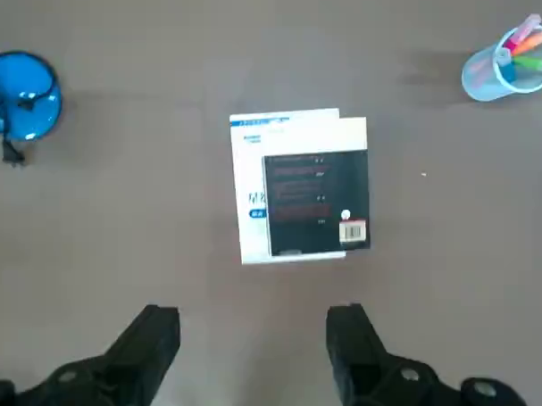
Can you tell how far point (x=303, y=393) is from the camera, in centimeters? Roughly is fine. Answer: 65 cm
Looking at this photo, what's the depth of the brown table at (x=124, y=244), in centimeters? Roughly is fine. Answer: 62 cm
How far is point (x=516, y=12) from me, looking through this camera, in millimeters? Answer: 542 mm
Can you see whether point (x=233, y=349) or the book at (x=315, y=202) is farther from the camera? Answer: Point (x=233, y=349)
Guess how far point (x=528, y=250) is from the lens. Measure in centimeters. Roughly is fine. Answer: 60 cm
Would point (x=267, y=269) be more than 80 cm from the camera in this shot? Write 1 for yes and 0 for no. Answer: 0
